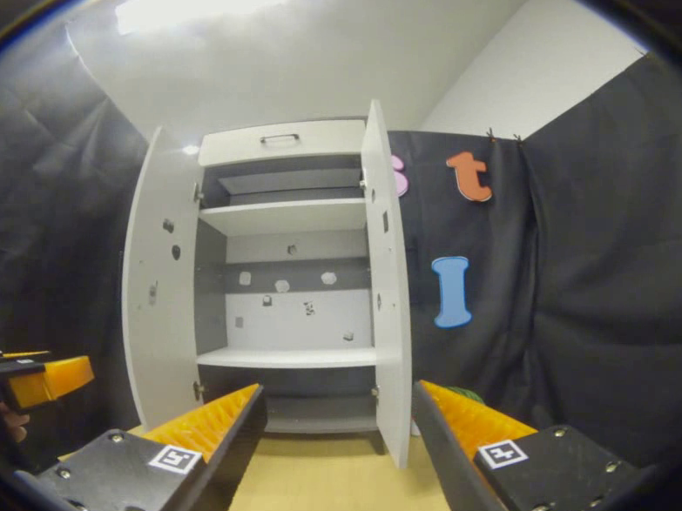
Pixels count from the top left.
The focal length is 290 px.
Input: Of the two, point x=320, y=314 and point x=301, y=408, which is closest to the camera?
Output: It's point x=301, y=408.
Input: distance camera point x=241, y=201
Give it in inches.
Output: I'd estimate 38in.
Input: What's the distance from my viewpoint to point x=419, y=124 (inches)?
Output: About 107in from the camera.
Input: Is point x=328, y=83 or is point x=304, y=120 the farther one from the camera?
Output: My answer is point x=328, y=83.
Input: Give me the direct distance from point x=241, y=201 to point x=304, y=120. Give it in inches.
Output: Looks like 16in.
Input: Find the depth of point x=169, y=311. Give it in inches.
Output: Estimated at 20in.
